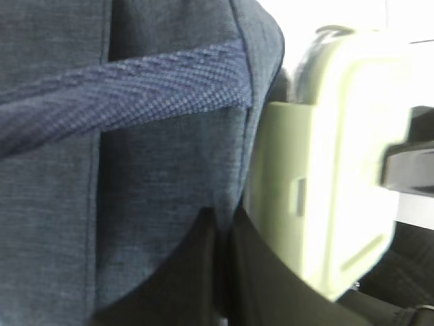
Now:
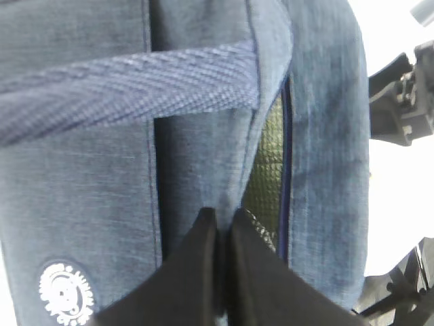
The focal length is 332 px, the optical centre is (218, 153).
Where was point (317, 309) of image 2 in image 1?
on the gripper
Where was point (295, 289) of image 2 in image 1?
on the gripper
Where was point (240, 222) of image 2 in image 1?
on the gripper
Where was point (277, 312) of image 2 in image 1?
on the gripper
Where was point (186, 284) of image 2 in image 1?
on the gripper
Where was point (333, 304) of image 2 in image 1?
on the gripper
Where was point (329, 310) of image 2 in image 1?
on the gripper
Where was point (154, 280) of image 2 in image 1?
on the gripper
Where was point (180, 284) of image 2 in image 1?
on the gripper
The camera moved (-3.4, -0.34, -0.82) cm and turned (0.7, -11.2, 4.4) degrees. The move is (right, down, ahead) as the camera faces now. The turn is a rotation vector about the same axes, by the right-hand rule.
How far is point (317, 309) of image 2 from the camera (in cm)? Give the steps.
Same point in image 1: it moves with the camera, so can't triangulate
Estimated depth ≈ 6.2 cm
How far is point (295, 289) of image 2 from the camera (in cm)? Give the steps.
Same point in image 1: it moves with the camera, so can't triangulate
Estimated depth ≈ 7.0 cm
